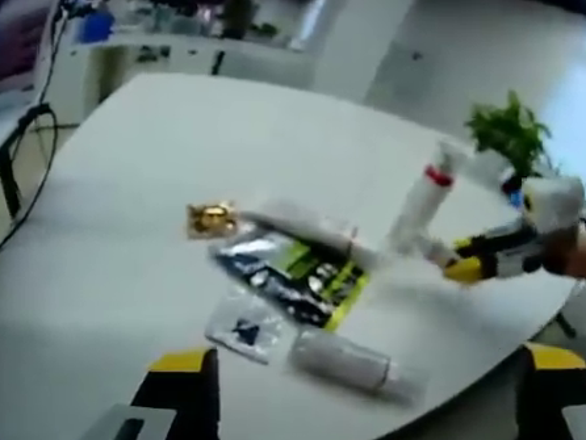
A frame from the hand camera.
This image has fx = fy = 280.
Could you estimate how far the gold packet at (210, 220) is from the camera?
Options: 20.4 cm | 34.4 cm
34.4 cm
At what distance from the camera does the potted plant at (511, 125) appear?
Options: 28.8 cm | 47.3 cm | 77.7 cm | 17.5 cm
77.7 cm
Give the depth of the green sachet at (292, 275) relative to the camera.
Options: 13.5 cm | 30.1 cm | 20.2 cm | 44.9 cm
30.1 cm
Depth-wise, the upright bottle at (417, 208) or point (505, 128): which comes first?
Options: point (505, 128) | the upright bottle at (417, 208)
the upright bottle at (417, 208)
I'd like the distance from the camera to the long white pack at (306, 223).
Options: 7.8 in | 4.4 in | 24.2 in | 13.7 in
13.7 in
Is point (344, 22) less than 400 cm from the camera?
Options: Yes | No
Yes
